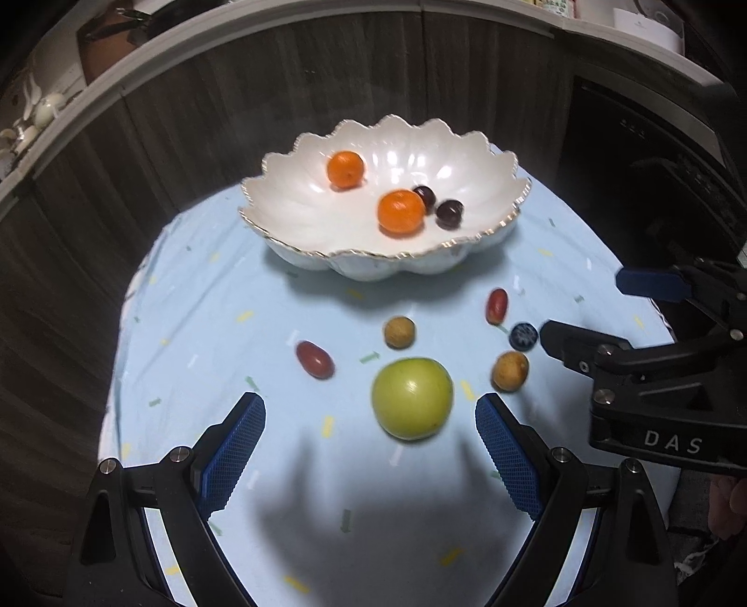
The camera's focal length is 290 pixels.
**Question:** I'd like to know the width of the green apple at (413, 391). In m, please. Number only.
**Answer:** 0.045

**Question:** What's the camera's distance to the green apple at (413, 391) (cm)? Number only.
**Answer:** 14.6

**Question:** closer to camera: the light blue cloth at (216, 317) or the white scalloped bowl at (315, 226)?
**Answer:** light blue cloth

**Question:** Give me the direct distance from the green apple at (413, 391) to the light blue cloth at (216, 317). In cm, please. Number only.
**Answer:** 19.6

